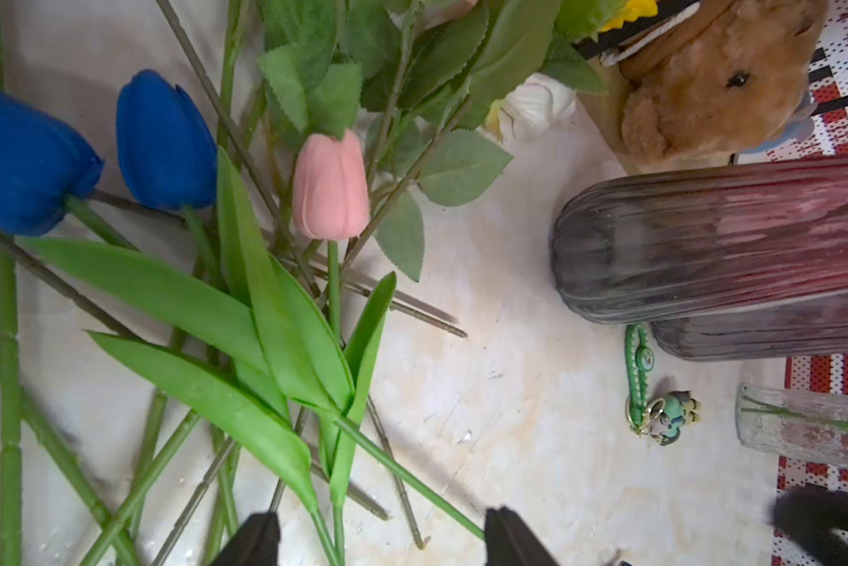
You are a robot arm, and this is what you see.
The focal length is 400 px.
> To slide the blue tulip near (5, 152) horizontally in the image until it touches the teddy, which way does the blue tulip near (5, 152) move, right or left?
Right.
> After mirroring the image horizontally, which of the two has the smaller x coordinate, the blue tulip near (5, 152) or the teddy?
The teddy.
